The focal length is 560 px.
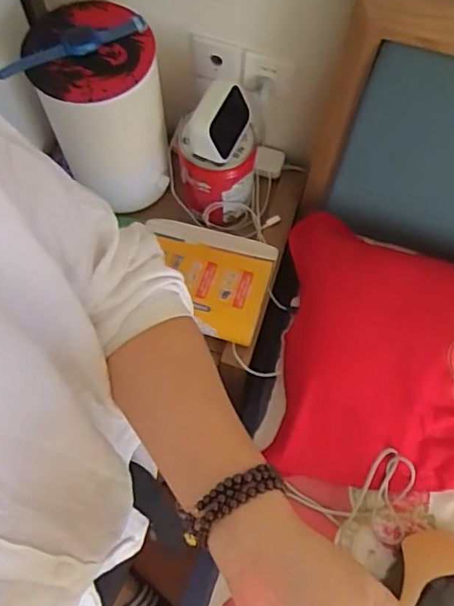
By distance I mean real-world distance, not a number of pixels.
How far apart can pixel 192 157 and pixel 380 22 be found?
35.3 centimetres

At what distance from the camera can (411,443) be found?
84.7 cm

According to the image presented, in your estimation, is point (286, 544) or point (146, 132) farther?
point (146, 132)

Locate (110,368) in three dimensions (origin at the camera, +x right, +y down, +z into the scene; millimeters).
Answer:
(-80, 45, 388)

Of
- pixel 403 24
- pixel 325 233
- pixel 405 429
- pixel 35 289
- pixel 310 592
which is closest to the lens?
pixel 310 592

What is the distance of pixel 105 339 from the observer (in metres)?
0.39

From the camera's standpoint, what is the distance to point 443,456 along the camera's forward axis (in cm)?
84.8

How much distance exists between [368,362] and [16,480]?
2.126ft

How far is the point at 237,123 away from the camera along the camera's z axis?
89.3cm

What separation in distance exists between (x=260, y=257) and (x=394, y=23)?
1.427 ft

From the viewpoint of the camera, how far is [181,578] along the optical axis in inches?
47.06

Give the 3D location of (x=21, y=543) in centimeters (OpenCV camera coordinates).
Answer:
(-12.1, 14.2, 33.5)

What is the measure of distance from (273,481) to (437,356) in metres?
0.61

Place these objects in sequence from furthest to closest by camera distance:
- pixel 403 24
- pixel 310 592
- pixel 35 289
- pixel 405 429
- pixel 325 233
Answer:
pixel 325 233, pixel 405 429, pixel 403 24, pixel 35 289, pixel 310 592

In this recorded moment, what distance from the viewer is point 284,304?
0.99 metres

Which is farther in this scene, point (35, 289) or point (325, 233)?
point (325, 233)

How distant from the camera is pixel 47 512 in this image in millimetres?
348

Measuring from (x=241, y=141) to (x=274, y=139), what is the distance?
0.14 meters

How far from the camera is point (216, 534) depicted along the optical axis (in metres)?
0.32

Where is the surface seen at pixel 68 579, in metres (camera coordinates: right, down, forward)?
(-0.100, 0.174, 0.358)

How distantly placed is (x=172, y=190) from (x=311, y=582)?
0.83 meters

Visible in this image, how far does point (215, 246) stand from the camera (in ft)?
3.25

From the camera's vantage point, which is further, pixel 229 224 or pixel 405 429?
pixel 229 224
